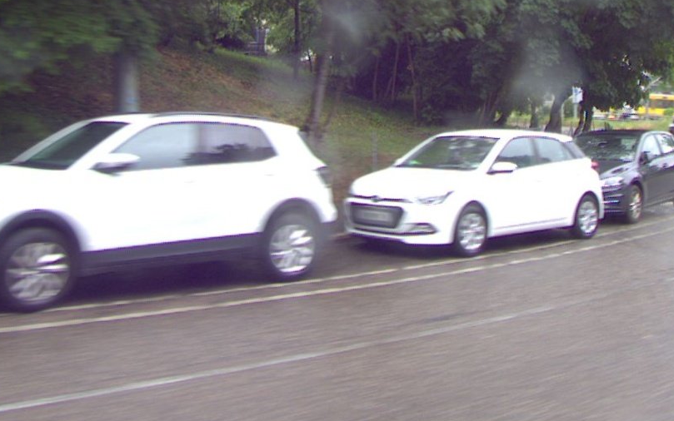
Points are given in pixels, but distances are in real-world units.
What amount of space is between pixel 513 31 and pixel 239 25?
33084mm

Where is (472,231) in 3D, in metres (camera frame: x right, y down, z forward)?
(1.62, 0.23, 10.04)

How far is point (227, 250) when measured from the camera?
7540mm

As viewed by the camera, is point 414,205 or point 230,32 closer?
point 414,205

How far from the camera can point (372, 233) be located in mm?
9981

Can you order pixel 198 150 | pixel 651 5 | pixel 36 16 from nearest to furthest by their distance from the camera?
pixel 198 150, pixel 36 16, pixel 651 5

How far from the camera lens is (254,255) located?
790 centimetres

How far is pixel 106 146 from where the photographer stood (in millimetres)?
6892

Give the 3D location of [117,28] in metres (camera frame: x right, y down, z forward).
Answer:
(-2.82, -2.23, 10.18)

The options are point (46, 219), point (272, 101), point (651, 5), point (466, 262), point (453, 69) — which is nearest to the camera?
point (46, 219)

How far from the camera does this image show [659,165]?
14.5 m

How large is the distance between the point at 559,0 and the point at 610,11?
482cm

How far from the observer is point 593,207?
39.1 ft

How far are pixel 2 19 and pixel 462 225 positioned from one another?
19.0ft

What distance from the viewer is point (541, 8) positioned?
1807 centimetres

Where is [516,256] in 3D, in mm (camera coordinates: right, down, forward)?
(2147, 512, 10146)

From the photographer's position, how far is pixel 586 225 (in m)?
11.8

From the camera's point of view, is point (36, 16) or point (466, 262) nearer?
point (36, 16)

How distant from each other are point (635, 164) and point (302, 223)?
25.7ft

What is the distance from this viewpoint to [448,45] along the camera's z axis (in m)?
30.8

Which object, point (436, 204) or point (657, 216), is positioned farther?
point (657, 216)

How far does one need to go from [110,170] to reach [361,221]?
3.84m

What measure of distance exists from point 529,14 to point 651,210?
20.3ft
